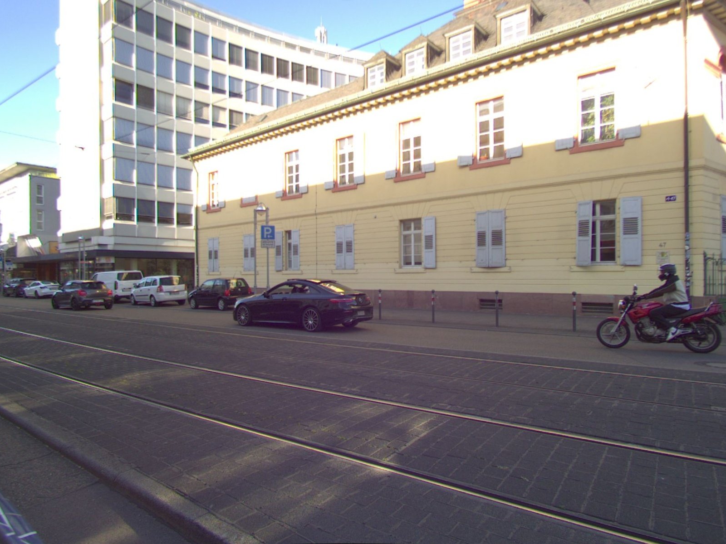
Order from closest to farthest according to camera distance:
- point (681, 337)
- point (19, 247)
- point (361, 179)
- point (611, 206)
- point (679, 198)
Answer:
point (681, 337) < point (679, 198) < point (611, 206) < point (361, 179) < point (19, 247)

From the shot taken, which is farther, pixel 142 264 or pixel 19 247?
pixel 19 247

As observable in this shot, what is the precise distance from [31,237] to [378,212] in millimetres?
48414

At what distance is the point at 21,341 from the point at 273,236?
996 cm

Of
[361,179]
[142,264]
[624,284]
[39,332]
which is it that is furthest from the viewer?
[142,264]

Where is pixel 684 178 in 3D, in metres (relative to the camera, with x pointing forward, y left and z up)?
(13.21, -9.17, 2.60)

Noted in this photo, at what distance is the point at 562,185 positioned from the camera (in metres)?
15.2

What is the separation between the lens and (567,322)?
13491 mm

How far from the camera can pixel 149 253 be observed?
37468 mm

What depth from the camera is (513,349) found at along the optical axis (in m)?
9.09

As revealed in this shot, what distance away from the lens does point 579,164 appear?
1485cm

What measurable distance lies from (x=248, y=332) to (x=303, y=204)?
11.9m

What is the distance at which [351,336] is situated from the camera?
11564 millimetres

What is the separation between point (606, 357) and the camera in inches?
315

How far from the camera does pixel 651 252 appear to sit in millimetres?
13690

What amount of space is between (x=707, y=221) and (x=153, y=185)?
3902cm

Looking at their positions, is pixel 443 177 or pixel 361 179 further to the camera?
pixel 361 179

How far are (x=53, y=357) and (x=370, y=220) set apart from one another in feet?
45.5

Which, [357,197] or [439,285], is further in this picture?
[357,197]

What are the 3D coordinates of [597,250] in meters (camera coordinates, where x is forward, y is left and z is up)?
(14.73, -7.52, 0.67)

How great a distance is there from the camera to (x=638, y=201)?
13835 millimetres

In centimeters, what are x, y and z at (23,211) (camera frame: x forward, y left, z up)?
(5015, 3850, 673)

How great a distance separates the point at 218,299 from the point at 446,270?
33.5 ft
